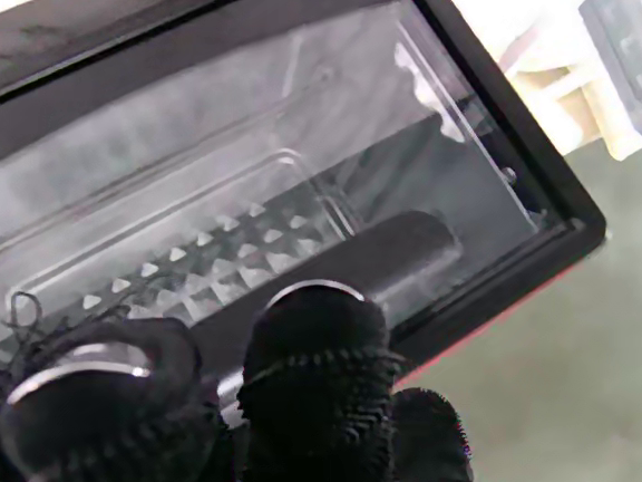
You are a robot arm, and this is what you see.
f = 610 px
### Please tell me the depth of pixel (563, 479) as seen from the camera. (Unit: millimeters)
roughly 672 mm

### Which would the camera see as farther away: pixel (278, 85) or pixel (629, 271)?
pixel (629, 271)

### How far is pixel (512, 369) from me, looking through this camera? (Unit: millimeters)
roughly 720 mm

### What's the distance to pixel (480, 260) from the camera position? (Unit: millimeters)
roughly 249 mm

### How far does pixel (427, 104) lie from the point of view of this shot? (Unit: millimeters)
roughly 286 mm

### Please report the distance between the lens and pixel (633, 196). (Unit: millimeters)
roughly 843 mm

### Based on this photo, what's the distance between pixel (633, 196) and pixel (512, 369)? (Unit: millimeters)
roughly 314 mm

